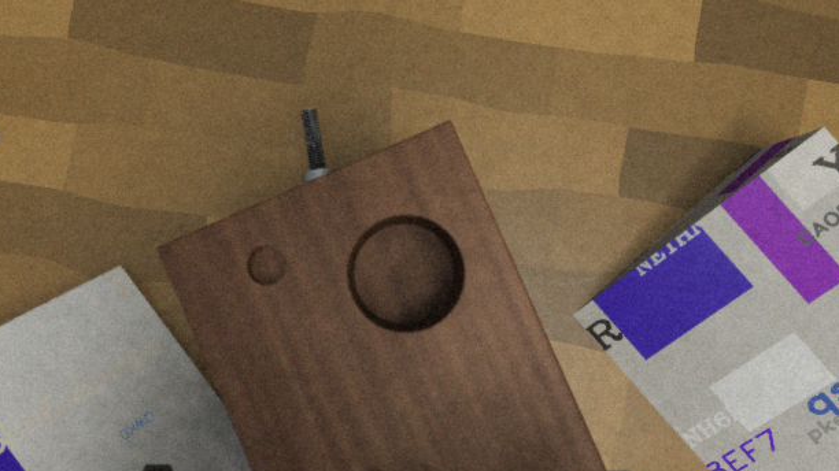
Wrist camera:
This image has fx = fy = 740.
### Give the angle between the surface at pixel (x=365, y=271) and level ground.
0 deg

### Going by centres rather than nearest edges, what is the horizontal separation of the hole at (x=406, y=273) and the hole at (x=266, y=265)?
25 mm

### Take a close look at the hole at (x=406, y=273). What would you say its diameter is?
22 mm

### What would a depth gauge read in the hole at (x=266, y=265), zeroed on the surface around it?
4 mm

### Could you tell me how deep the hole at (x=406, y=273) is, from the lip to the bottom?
26 mm

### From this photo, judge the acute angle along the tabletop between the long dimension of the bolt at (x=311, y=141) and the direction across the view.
81 deg

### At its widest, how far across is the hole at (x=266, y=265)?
7 mm

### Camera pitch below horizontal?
86 deg

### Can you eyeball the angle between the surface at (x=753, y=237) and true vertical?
66 deg

